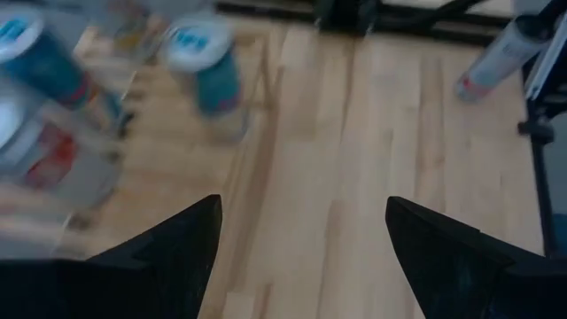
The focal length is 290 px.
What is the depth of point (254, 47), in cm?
38.1
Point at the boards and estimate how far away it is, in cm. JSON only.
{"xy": [381, 142], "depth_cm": 51.3}
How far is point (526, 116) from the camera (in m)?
0.531
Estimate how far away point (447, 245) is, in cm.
7.5
